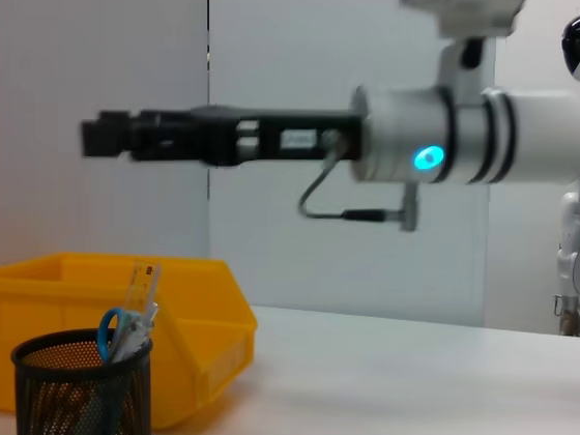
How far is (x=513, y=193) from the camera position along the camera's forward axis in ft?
8.202

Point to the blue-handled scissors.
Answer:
(115,328)

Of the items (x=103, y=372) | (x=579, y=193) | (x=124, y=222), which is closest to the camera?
(x=103, y=372)

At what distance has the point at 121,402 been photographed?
0.362 metres

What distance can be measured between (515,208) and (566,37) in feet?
2.251

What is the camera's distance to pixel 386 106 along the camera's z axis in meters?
0.445

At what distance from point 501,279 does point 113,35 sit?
2153mm

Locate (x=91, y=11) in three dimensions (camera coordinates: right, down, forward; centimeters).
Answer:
(-21.3, -22.1, 68.3)

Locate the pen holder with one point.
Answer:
(84, 399)

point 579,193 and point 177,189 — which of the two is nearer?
point 177,189

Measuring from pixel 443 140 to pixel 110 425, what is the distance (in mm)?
285

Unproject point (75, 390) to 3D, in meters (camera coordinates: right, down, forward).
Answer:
(-0.119, 0.096, 0.349)

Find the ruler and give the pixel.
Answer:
(143, 288)

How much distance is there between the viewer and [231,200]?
943mm

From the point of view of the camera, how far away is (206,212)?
3.113 feet

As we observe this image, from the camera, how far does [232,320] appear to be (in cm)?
61.6

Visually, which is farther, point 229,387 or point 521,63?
point 521,63

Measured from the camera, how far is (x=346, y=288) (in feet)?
2.974

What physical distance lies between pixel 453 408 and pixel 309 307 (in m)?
0.382

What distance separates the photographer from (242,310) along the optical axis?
0.611 m
